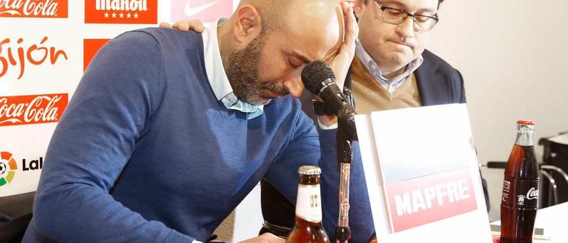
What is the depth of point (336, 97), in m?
1.128
